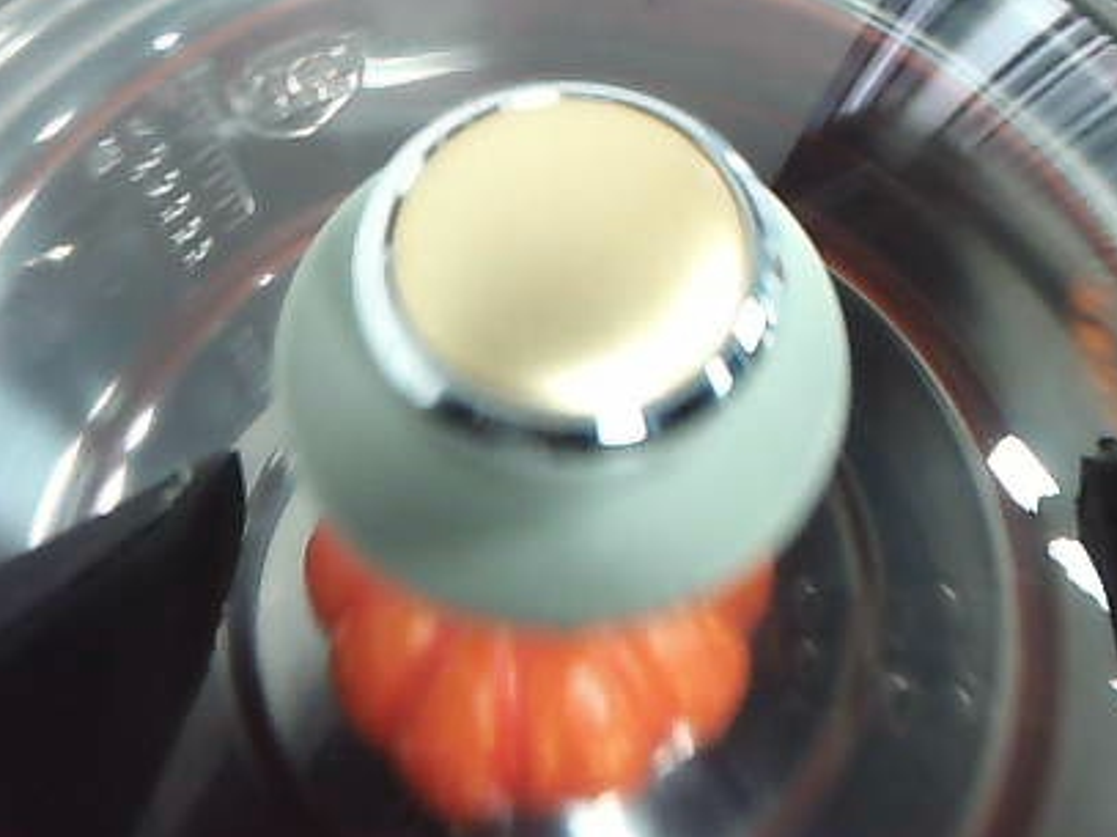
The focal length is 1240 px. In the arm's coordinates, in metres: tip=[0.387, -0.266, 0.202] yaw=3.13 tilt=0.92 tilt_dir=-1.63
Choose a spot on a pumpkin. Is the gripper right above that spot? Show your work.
Pumpkin: pixel (528, 703)
Where the gripper would land: (660, 532)
Gap right in the image ≈ -0.019 m
Gap up in the image ≈ -0.003 m
Image right, in the arm's axes = (cos(yaw), sin(yaw)) = (cos(3.13), sin(3.13)) = (-1.000, 0.012)
Image up, in the arm's axes = (-sin(yaw), cos(yaw)) = (-0.012, -1.000)
Move = gap right * image right + gap up * image up = -0.019 * (-1.000, 0.012) + (-0.003) * (-0.012, -1.000) = (0.019, 0.003) m
Target = tip + move = (0.387, -0.266) + (0.019, 0.003) = (0.406, -0.263) m
Distance to move = sqrt(0.019^2 + 0.003^2) = 0.019 m
Lined up (within 0.02 m)? 0.019 < 0.02, so yes
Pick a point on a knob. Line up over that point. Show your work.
Knob: pixel (563, 319)
Where the gripper would land: (660, 532)
Gap right in the image ≈ -0.011 m
Gap up in the image ≈ 0.018 m
Image right, in the arm's axes = (cos(yaw), sin(yaw)) = (cos(3.13), sin(3.13)) = (-1.000, 0.012)
Image up, in the arm's axes = (-sin(yaw), cos(yaw)) = (-0.012, -1.000)
Move = gap right * image right + gap up * image up = -0.011 * (-1.000, 0.012) + 0.018 * (-0.012, -1.000) = (0.011, -0.018) m
Target = tip + move = (0.387, -0.266) + (0.011, -0.018) = (0.398, -0.284) m
Distance to move = sqrt(0.011^2 + (-0.018)^2) = 0.021 m
Lined up to begin with (within 0.02 m)? 0.021 >= 0.02, so no
